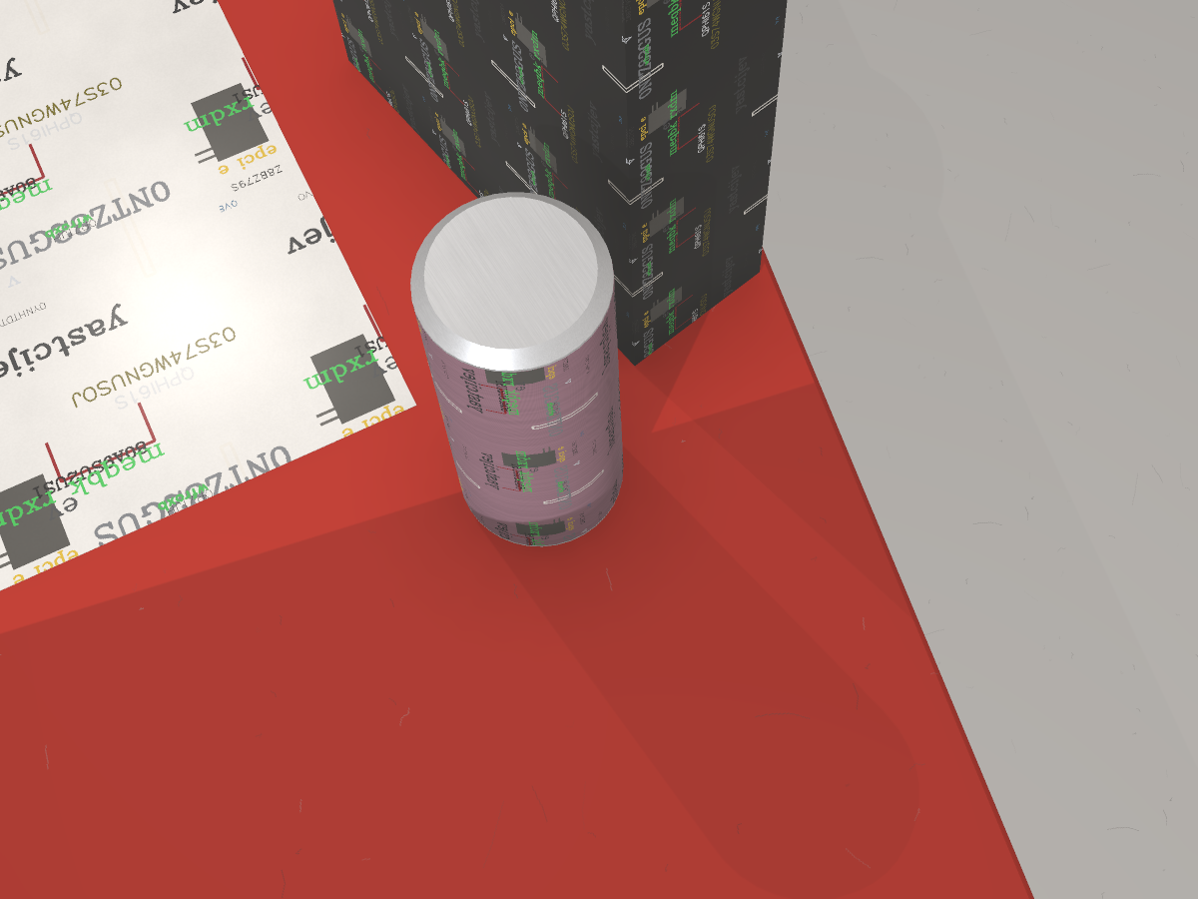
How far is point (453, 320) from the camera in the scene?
1.508 feet

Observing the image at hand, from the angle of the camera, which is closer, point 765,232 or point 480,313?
point 480,313

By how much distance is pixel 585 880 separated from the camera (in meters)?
0.534

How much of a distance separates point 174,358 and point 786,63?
3.849ft

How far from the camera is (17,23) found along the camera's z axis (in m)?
0.668

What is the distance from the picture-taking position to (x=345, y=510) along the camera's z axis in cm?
58.5

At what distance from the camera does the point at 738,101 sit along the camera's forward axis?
50.6 centimetres

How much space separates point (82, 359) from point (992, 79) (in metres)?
1.234

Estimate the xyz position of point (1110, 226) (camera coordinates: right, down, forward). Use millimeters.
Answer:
(456, -199, 1606)

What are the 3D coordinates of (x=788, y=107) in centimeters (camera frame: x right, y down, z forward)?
(17.5, -31.7, 166.8)

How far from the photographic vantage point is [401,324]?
61.2 centimetres

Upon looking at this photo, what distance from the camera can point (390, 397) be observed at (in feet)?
1.970

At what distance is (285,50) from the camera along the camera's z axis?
0.659 m

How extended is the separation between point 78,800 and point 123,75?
267mm

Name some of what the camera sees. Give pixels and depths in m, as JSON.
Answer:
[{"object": "can", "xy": [524, 363], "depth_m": 0.457}]

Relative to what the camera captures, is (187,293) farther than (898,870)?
Yes

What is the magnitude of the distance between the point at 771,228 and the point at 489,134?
41.92 inches

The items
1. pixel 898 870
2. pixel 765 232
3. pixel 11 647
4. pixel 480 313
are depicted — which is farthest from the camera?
pixel 765 232
